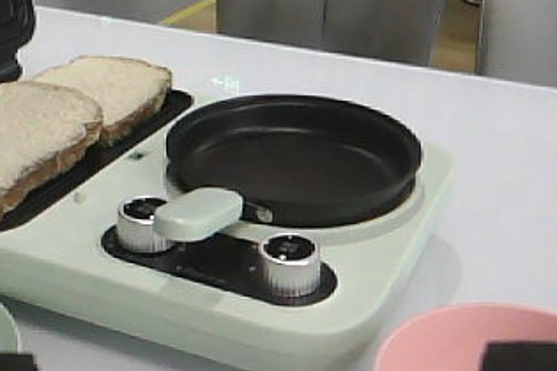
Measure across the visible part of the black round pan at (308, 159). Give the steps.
Real span ≈ 15.6 cm
Opposite edges: (170, 161), (419, 161)
Span in pixels = 419 − 170 = 249 px
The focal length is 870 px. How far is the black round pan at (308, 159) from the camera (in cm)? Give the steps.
Distance = focal length × real span ÷ span in pixels = 870 × 15.6 ÷ 249 = 54.5 cm
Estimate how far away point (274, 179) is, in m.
0.560
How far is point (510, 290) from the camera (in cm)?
55.5
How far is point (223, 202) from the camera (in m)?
0.450
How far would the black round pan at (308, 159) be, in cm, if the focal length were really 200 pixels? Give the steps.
Distance = focal length × real span ÷ span in pixels = 200 × 15.6 ÷ 249 = 12.5 cm
